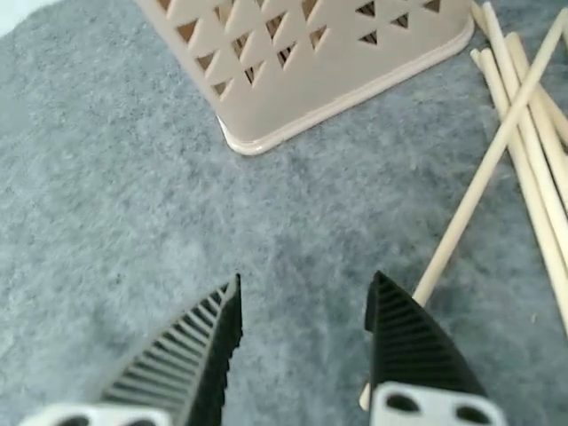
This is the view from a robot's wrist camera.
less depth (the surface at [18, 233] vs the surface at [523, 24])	surface at [523, 24]
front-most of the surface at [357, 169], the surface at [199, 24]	surface at [199, 24]
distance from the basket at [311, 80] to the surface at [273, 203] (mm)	62
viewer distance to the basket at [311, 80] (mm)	192
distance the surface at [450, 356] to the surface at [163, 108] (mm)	224
